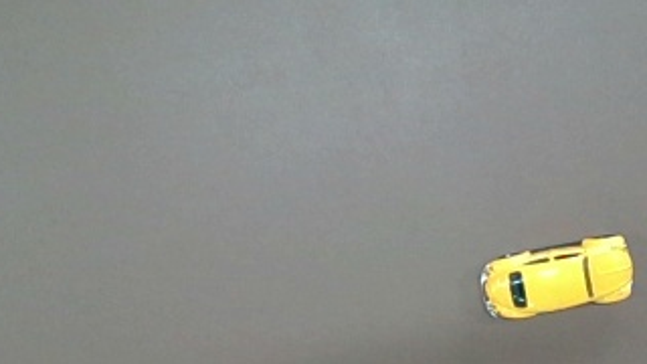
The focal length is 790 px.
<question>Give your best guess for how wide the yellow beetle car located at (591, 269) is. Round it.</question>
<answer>around 4 cm</answer>
